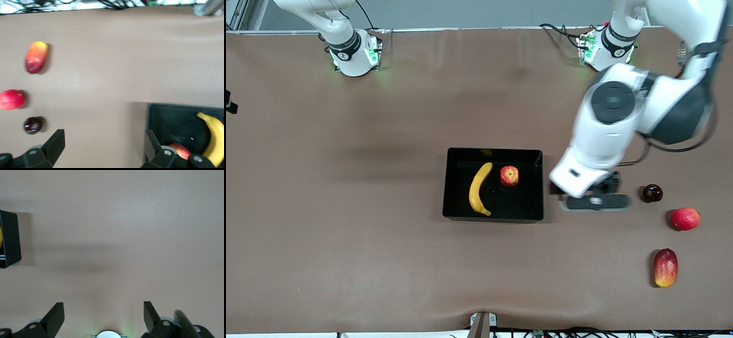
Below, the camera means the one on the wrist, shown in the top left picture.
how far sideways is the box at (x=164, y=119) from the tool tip Around 181 millimeters to the right.
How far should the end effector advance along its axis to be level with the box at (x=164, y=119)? 280 millimeters in the pointing direction.
